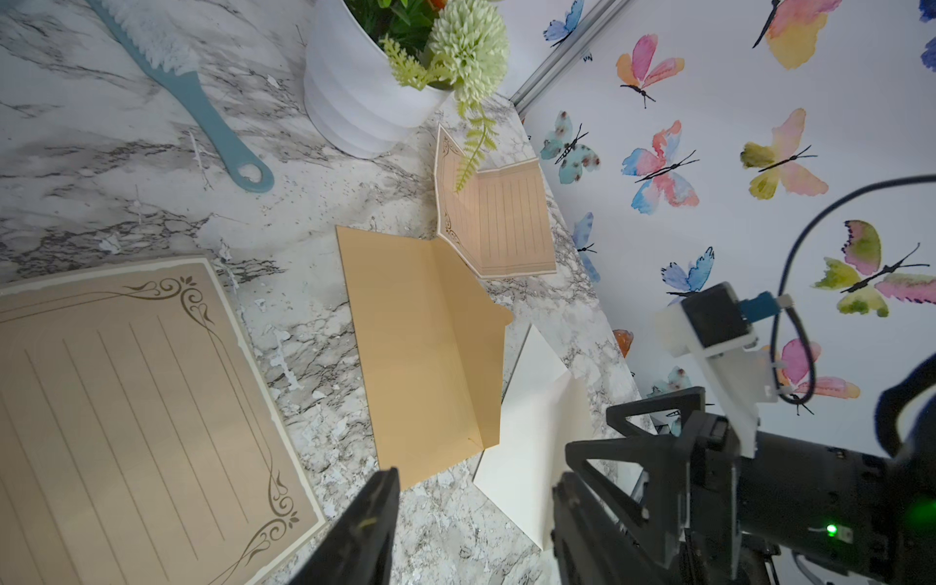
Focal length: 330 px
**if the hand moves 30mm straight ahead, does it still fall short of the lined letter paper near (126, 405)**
Yes

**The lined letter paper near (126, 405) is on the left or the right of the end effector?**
For the lined letter paper near (126, 405), it's left.

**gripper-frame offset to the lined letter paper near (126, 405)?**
Go 186mm to the left, 39mm down and 70mm forward.

